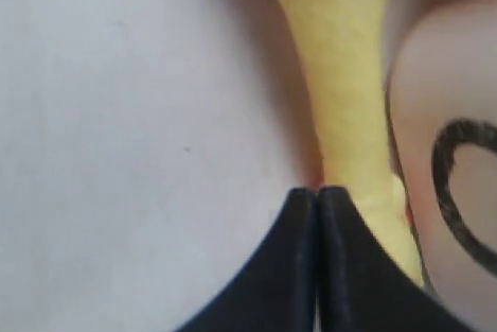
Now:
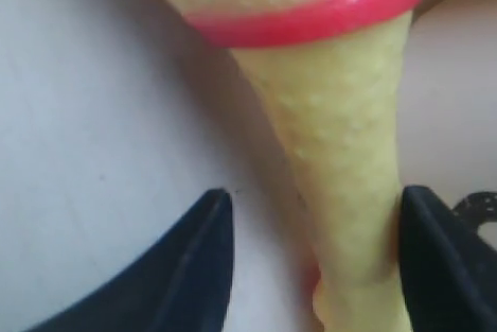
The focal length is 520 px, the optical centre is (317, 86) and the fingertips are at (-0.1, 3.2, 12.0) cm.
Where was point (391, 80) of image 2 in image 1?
[373, 6]
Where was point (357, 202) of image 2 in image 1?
[344, 93]
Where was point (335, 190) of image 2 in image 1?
[329, 82]
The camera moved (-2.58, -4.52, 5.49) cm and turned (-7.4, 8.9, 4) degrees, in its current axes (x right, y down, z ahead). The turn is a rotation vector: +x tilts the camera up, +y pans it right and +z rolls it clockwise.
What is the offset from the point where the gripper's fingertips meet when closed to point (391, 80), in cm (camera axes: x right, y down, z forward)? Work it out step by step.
Same point in image 1: (373, 6)
Lens distortion: small
Corrected for the turn = (373, 6) rotated by (7.4, -8.9, -4) degrees = (284, -65)
Parallax in y = -65 - 80 = -145 px
Pixels from centre = -65 - 86 = -151 px
Depth = (focal length * move down - pixels from centre * move ahead) / parallax = (520 * (-4.52) - (-151) * 5.49) / (-145) = (-2350.4 - (-828.99)) / (-145) = -1521.41 / (-145) = 10.5 cm
Right of the camera = (x - centre x) * depth / focal length = (391 - 317) * 10.5 / 520 = 1.5 cm
Down from the camera = (y - centre y) * depth / focal length = (80 - 86) * 10.5 / 520 = -0.1 cm
Offset = (right, down, depth) - fingertips = (1.5, -0.1, 10.5) - (-0.1, 3.2, 12.0) = (1.6, -3.3, -1.5) cm
Between the fingers? no
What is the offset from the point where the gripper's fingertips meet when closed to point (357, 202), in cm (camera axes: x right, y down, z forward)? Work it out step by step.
Same point in image 1: (344, 93)
Lens distortion: small
Corrected for the turn = (344, 93) rotated by (7.4, -8.9, -4) degrees = (261, 26)
Parallax in y = 26 - 202 = -176 px
Pixels from centre = 26 - 86 = -60 px
Depth = (focal length * move down - pixels from centre * move ahead) / parallax = (520 * (-4.52) - (-60) * 5.49) / (-176) = (-2350.4 - (-329.4)) / (-176) = -2021 / (-176) = 11.5 cm
Right of the camera = (x - centre x) * depth / focal length = (357 - 317) * 11.5 / 520 = 0.9 cm
Down from the camera = (y - centre y) * depth / focal length = (202 - 86) * 11.5 / 520 = 2.6 cm
Offset = (right, down, depth) - fingertips = (0.9, 2.6, 11.5) - (-0.1, 3.2, 12.0) = (1.0, -0.6, -0.5) cm
Between the fingers? yes
